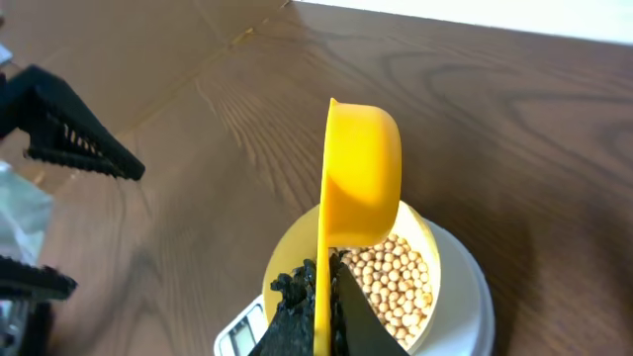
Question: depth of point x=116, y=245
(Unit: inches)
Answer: roughly 20.1 in

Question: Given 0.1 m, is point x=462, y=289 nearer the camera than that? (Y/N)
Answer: N

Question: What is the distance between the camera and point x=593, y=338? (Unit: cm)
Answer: roughly 19.0 cm

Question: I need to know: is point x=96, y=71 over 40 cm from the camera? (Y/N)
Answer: Y

